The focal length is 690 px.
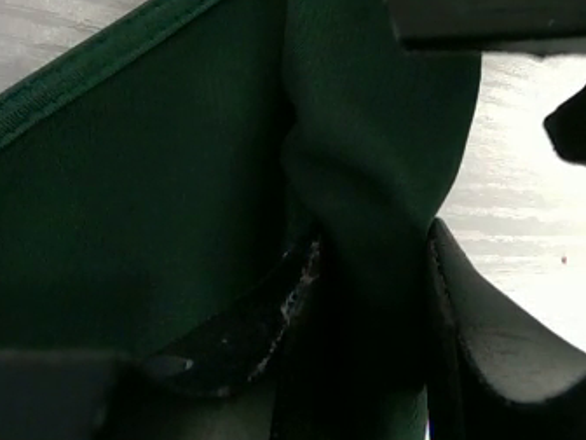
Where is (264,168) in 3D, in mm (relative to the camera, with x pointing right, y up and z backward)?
(-6, 11, -144)

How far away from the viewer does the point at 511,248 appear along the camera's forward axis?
183 millimetres

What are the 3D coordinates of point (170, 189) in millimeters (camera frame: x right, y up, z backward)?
(-24, 6, -138)

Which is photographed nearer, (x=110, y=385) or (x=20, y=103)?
(x=110, y=385)

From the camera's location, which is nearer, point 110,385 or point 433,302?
point 110,385

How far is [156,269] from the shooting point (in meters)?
0.139

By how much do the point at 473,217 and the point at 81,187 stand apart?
9.7 cm

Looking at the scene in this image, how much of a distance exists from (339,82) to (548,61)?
3.23 inches

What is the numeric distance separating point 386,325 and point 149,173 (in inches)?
2.14

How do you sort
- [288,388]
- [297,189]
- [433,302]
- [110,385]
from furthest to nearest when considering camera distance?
1. [297,189]
2. [433,302]
3. [288,388]
4. [110,385]

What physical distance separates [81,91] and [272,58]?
0.038 metres

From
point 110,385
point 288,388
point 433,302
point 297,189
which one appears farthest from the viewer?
point 297,189

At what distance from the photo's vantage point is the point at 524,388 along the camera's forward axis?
64 mm

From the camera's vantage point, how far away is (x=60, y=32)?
0.130 metres

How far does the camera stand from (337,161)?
13.1cm

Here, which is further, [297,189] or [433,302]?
[297,189]

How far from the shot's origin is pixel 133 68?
134 mm

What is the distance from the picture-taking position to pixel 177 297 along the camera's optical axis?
0.141 metres

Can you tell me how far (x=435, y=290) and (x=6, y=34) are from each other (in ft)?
0.289

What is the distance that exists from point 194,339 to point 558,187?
13.4 cm

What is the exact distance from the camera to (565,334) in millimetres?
197

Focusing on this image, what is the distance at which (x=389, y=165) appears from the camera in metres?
0.130

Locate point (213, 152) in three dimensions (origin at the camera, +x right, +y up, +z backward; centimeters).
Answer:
(-1.6, 1.4, -13.9)
